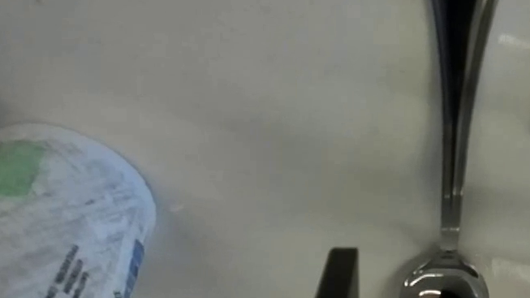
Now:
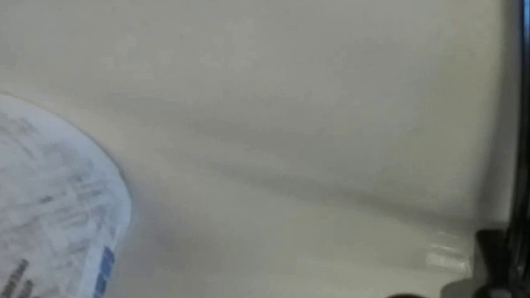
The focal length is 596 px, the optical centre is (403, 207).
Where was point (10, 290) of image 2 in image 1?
[67, 266]
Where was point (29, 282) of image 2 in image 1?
[80, 261]
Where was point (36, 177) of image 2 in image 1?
[81, 186]
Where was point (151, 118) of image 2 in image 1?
[166, 138]
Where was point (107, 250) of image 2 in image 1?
[137, 242]
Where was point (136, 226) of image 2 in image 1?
[161, 225]
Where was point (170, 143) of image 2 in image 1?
[182, 156]
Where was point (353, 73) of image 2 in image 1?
[314, 92]
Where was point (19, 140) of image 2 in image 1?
[69, 159]
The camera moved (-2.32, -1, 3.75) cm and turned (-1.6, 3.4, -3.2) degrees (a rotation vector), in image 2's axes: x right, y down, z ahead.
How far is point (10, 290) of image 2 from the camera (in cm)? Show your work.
In image 1: (67, 266)
Lens distortion: small
With the camera's turn undone = (67, 266) rotated by (1.6, -3.4, 3.2) degrees = (17, 231)
Parallax in y = 231 - 290 = -59 px
Pixels from centre = 231 - 207 = 24 px
Depth = (focal length * move down - pixels from centre * move ahead) / parallax = (596 * (-1) - 24 * 3.75) / (-59) = (-596 - 90) / (-59) = -686 / (-59) = 11.6 cm
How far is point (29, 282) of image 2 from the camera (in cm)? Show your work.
In image 1: (80, 261)
Lens distortion: small
With the camera's turn undone = (80, 261) rotated by (1.6, -3.4, 3.2) degrees = (31, 226)
Parallax in y = 226 - 282 = -56 px
Pixels from centre = 226 - 207 = 19 px
Depth = (focal length * move down - pixels from centre * move ahead) / parallax = (596 * (-1) - 19 * 3.75) / (-56) = (-596 - 71.25) / (-56) = -667.25 / (-56) = 11.9 cm
